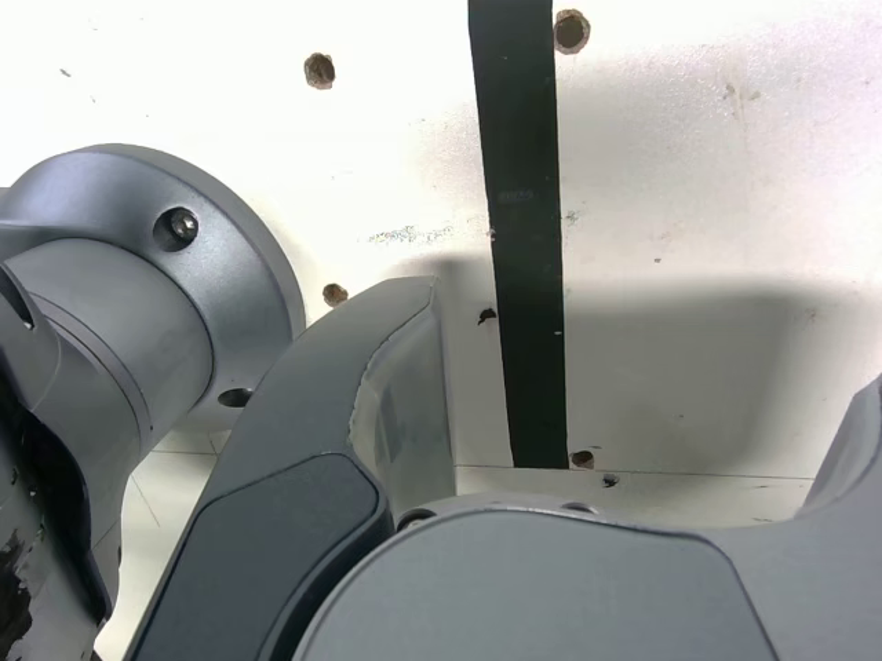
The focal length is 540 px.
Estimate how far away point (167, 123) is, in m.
0.156
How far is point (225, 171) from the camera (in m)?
0.160
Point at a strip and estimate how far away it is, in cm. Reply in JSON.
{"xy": [510, 30], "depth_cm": 12.9}
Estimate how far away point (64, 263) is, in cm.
14.1
